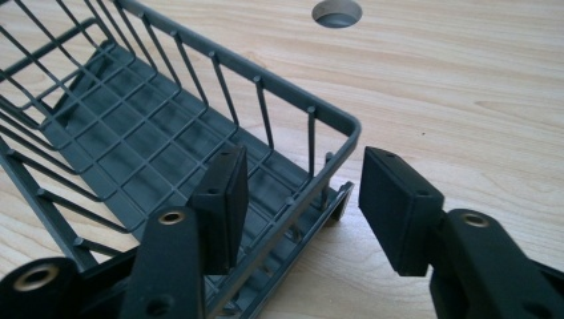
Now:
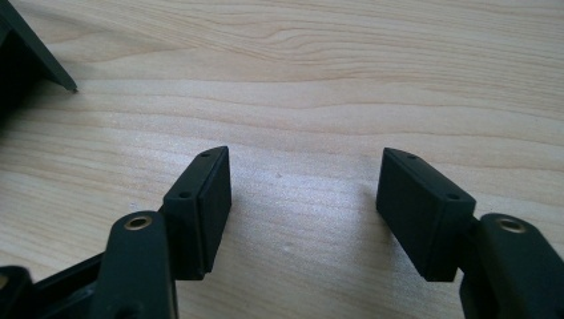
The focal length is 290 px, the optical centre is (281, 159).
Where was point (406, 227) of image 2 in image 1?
on the gripper
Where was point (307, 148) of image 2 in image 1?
out of view
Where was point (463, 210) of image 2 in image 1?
on the gripper
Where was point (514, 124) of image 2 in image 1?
out of view
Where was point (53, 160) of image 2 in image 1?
out of view
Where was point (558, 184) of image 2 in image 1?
out of view
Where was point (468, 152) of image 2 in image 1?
out of view
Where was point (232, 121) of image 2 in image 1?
out of view
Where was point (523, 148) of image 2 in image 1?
out of view
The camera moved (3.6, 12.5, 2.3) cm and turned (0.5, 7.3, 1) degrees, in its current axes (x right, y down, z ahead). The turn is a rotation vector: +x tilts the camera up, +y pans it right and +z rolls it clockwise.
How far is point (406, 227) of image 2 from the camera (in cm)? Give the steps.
In image 1: it moves with the camera, so can't triangulate
Depth by eye ≈ 7.7 cm
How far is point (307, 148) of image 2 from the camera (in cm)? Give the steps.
In image 1: out of view, so can't triangulate
Depth by eye ≈ 11.7 cm
